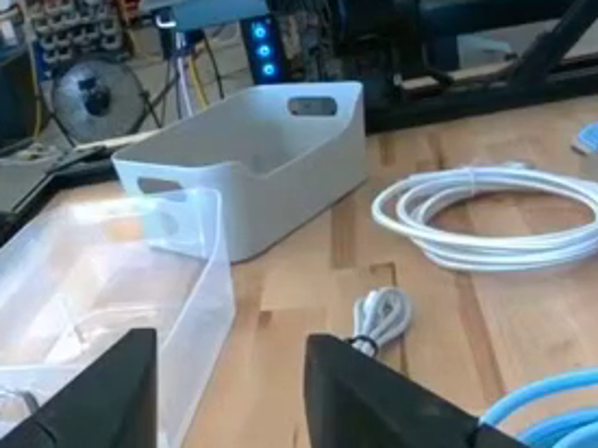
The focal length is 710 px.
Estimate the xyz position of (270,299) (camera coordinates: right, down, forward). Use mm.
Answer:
(-17, 41, 389)

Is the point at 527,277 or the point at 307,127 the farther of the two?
the point at 307,127

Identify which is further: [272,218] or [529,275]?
[272,218]

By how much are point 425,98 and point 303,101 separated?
166 millimetres

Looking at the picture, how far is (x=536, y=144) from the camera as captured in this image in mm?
607

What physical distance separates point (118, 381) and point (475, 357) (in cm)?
26.2

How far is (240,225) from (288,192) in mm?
46

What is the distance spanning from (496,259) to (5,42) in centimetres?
385.8

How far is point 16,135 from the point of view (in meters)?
3.58

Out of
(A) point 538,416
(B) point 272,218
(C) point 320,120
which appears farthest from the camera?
(C) point 320,120

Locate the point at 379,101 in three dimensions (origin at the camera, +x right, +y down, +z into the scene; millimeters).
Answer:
(78, -125, 752)

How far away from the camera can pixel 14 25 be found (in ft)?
12.19

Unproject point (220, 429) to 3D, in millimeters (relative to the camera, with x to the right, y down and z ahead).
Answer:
(-35, 92, 311)

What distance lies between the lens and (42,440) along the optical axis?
67 millimetres

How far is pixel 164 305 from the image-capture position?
40.8cm

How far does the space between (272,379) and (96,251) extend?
20.5cm

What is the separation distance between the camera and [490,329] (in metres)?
0.34

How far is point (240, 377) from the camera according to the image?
0.34 m

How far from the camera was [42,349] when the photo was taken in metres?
0.40

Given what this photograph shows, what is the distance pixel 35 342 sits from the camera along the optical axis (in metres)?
0.40

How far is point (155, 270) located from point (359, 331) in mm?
156

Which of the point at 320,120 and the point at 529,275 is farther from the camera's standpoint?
the point at 320,120

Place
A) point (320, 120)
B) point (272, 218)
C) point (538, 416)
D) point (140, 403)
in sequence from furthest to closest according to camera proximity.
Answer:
point (320, 120)
point (272, 218)
point (538, 416)
point (140, 403)
